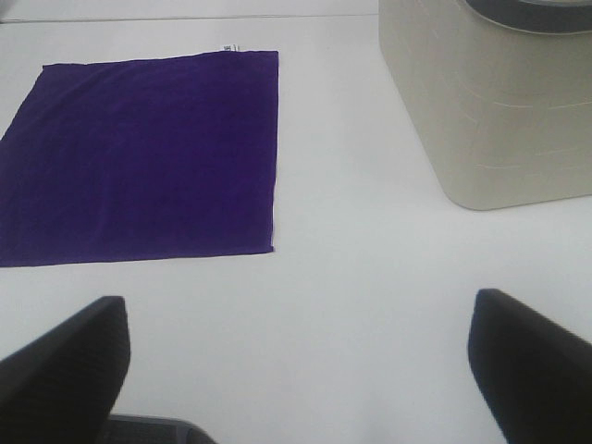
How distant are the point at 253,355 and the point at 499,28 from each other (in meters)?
0.287

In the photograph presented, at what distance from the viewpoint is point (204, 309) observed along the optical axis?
0.393 m

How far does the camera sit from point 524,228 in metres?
0.419

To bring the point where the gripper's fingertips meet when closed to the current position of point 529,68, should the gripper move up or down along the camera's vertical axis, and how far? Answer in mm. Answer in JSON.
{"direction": "up", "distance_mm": 120}

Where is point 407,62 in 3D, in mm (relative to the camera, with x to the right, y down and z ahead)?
(118, -152, 492)

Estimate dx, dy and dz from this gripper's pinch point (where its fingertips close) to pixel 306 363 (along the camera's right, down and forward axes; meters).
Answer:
(0.008, 0.089, 0.236)

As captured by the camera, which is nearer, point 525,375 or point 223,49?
point 525,375

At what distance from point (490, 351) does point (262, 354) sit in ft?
0.907

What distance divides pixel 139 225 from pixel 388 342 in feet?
0.857

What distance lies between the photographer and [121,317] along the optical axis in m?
0.118

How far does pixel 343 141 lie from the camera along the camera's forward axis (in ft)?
1.667

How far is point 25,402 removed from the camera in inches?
3.06

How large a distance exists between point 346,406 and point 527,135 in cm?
24.4

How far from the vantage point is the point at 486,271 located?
395 mm

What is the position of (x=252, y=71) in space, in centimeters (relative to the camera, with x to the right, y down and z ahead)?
(-5.6, -17.4, 60.1)

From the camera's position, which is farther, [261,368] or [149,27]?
[149,27]

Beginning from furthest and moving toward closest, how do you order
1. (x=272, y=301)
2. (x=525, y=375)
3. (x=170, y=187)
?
(x=170, y=187) > (x=272, y=301) > (x=525, y=375)

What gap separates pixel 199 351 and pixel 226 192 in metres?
0.168

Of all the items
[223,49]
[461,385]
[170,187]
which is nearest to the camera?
[461,385]

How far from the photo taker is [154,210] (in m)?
0.469

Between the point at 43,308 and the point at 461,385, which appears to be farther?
the point at 43,308

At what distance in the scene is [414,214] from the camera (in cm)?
43.9

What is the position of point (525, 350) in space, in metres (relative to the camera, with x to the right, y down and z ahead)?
(0.047, 0.029, 0.095)

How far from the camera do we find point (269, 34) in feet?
2.150

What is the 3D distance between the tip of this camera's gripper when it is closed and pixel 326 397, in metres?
0.245

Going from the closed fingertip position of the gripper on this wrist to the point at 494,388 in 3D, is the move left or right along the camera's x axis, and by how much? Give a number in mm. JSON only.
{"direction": "right", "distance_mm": 46}

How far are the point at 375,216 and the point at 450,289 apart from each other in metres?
0.096
